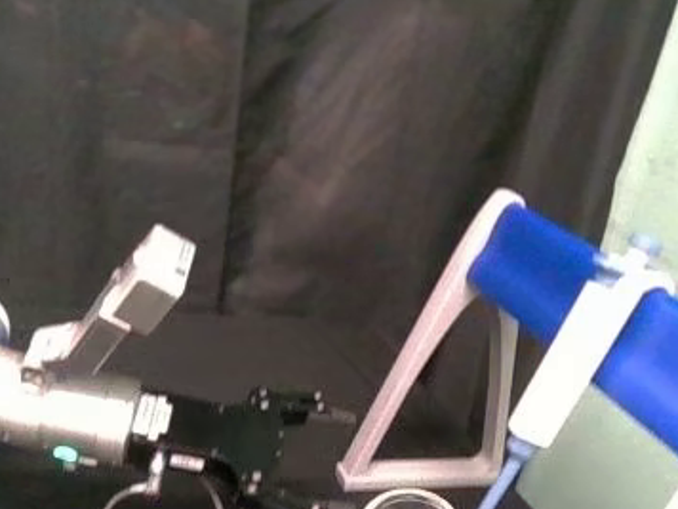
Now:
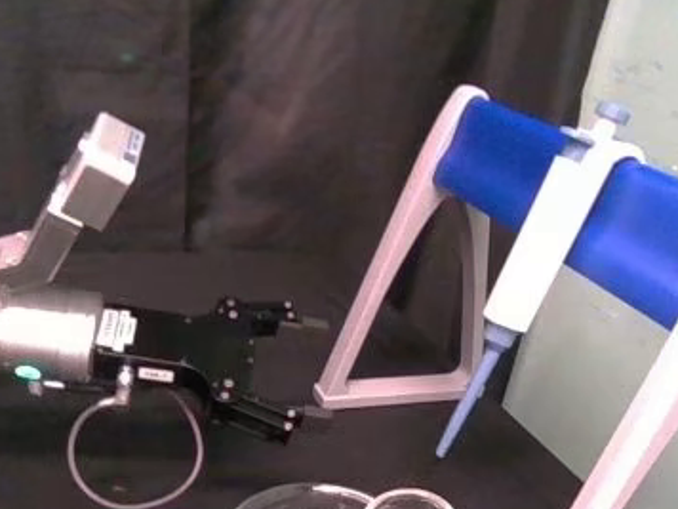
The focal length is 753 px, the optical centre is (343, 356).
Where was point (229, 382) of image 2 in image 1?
[257, 475]
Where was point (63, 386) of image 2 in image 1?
[97, 463]
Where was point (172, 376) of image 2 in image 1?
[202, 464]
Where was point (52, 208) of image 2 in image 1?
[103, 312]
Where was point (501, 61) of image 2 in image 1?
[538, 149]
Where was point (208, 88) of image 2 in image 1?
[252, 161]
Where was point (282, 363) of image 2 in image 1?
[308, 446]
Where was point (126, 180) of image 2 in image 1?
[176, 293]
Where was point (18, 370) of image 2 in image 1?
[55, 451]
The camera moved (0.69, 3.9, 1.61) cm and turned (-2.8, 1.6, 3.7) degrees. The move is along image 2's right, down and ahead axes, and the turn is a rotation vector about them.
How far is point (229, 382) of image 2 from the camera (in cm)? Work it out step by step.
Same point in image 1: (257, 475)
Lens distortion: small
Without the rotation = (257, 475) rotated by (2.8, -1.6, -3.7) degrees = (243, 444)
Disparity in y = 444 - 382 = 62 px
Pixels from centre = 444 - 356 = 88 px
Depth = (focal length · move down - pixels from centre · move ahead) / disparity = (753 · 3.9 - 88 · 1.61) / 62 = (2936.7 - 141.68) / 62 = 2795.02 / 62 = 45.1 cm
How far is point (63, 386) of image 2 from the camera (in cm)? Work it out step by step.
Same point in image 1: (97, 463)
Lens distortion: small
Without the rotation = (97, 463) rotated by (2.8, -1.6, -3.7) degrees = (81, 443)
Disparity in y = 443 - 386 = 57 px
Pixels from centre = 443 - 356 = 87 px
Depth = (focal length · move down - pixels from centre · move ahead) / disparity = (753 · 3.9 - 87 · 1.61) / 57 = (2936.7 - 140.07) / 57 = 2796.63 / 57 = 49.1 cm
